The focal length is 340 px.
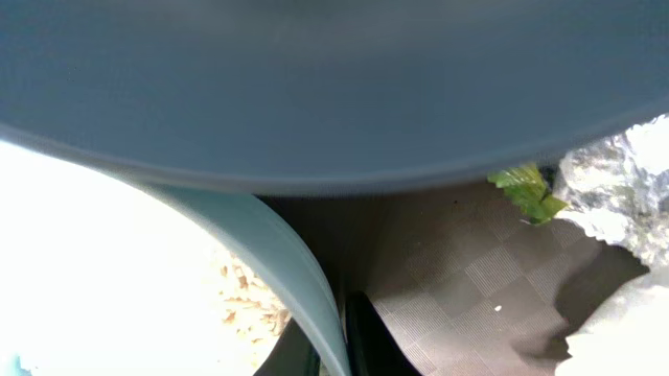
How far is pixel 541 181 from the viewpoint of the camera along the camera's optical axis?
8.1 cm

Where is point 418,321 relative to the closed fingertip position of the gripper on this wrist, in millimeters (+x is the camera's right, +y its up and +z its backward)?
(25, -6, -5)

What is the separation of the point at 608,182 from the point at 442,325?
5.8 cm

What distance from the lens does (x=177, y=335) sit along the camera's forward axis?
0.360 ft

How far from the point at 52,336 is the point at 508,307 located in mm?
142

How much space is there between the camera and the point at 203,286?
103mm

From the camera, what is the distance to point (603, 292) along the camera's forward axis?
95 mm

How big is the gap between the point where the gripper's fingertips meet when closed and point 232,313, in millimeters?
33

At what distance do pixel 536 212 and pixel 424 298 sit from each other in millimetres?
38

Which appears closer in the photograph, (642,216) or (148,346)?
(642,216)

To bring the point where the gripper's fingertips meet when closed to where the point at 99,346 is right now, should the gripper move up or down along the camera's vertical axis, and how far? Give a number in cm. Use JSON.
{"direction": "down", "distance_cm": 1.8}

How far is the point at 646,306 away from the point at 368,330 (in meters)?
0.066

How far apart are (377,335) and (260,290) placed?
46mm

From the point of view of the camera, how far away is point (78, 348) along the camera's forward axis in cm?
11.0

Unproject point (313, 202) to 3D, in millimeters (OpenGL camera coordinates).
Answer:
(-7, -4, -93)

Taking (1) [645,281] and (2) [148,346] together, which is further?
(2) [148,346]

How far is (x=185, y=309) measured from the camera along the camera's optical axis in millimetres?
107

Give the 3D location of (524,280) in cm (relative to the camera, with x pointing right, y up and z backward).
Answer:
(5.3, -2.6, -9.5)

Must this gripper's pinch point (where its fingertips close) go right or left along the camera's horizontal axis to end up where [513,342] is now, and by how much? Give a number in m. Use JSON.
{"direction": "right", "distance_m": 0.054}

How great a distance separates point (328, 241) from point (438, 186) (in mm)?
34

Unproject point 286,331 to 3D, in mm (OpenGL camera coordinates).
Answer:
(-10, -30, -70)

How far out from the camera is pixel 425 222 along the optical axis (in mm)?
93

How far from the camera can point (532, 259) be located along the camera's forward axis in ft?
0.307

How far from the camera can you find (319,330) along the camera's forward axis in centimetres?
6.9
